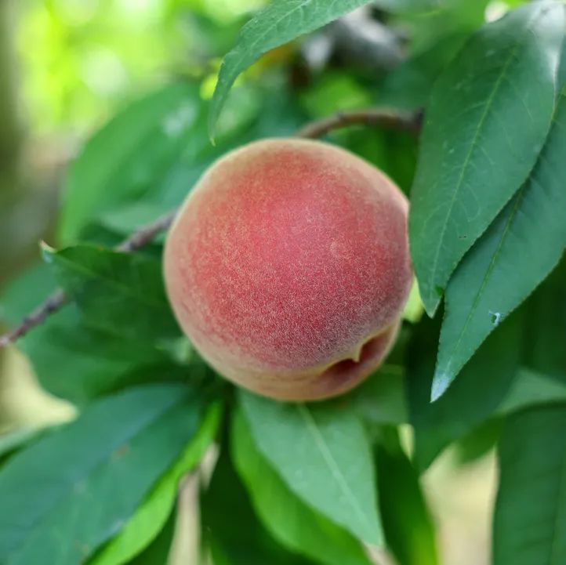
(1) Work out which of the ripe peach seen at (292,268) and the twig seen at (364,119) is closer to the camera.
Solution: the ripe peach
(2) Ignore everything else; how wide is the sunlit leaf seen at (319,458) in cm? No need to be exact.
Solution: roughly 3 centimetres
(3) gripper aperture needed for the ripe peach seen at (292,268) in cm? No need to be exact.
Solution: roughly 7 centimetres
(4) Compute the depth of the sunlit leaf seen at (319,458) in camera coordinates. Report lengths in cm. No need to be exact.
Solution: roughly 29 centimetres
